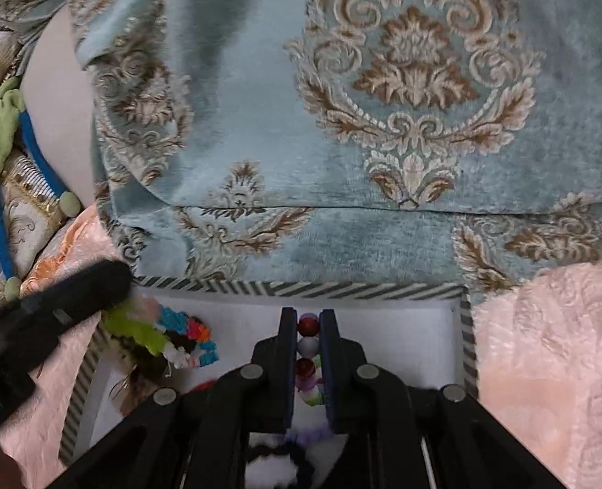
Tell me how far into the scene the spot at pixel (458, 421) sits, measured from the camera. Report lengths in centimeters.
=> 5.4 centimeters.
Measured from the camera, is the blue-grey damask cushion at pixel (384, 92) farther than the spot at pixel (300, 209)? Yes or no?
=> No.
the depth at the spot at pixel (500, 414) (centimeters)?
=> 13.2 centimeters.
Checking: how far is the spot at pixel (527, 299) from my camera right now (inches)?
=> 6.6 inches.
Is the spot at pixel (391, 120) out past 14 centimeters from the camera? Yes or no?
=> Yes.
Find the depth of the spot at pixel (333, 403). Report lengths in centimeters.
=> 6.9 centimeters.
